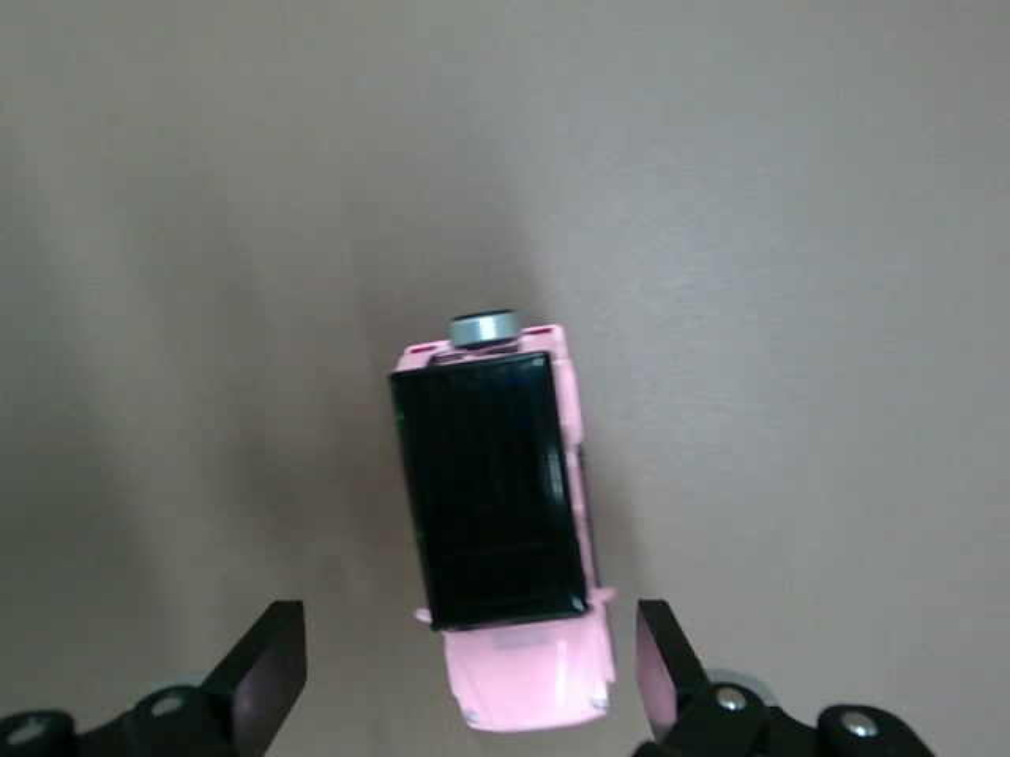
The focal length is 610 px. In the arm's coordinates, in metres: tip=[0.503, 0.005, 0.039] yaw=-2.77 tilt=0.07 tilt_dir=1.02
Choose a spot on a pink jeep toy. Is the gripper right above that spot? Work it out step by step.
Pink jeep toy: pixel (508, 544)
Going straight down, the gripper lands at: (471, 615)
Error right in the image ≈ 0.010 m
Error up in the image ≈ 0.021 m
Image right, in the arm's axes = (cos(yaw), sin(yaw)) = (cos(-2.77), sin(-2.77)) = (-0.932, -0.363)
Image up, in the arm's axes = (-sin(yaw), cos(yaw)) = (0.363, -0.932)
Move = error right * image right + error up * image up = 0.010 * (-0.932, -0.363) + 0.021 * (0.363, -0.932) = (-0.002, -0.023) m
New position = tip + move = (0.503, 0.005) + (-0.002, -0.023) = (0.501, -0.018) m
Distance to move = sqrt((-0.002)^2 + (-0.023)^2) = 0.023 m
Lined up (within 0.02 m)? 0.023 >= 0.02, so no
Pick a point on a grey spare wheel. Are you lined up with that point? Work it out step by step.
Grey spare wheel: pixel (483, 327)
Going straight down, the gripper lands at: (471, 615)
Error right in the image ≈ 0.003 m
Error up in the image ≈ 0.077 m
Image right, in the arm's axes = (cos(yaw), sin(yaw)) = (cos(-2.77), sin(-2.77)) = (-0.932, -0.363)
Image up, in the arm's axes = (-sin(yaw), cos(yaw)) = (0.363, -0.932)
Move = error right * image right + error up * image up = 0.003 * (-0.932, -0.363) + 0.077 * (0.363, -0.932) = (0.025, -0.073) m
New position = tip + move = (0.503, 0.005) + (0.025, -0.073) = (0.528, -0.068) m
Distance to move = sqrt(0.025^2 + (-0.073)^2) = 0.077 m
Lined up (within 0.02 m)? 0.077 >= 0.02, so no
